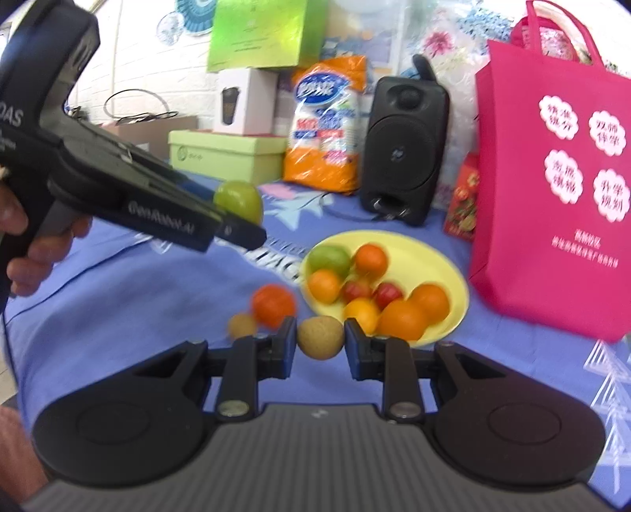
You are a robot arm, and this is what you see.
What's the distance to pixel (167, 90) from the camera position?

752 mm, roughly.

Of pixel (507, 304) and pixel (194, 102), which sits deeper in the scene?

Pixel (194, 102).

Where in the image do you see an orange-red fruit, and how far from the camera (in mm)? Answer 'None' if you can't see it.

(273, 303), 240 mm

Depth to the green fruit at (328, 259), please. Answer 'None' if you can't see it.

299 mm.

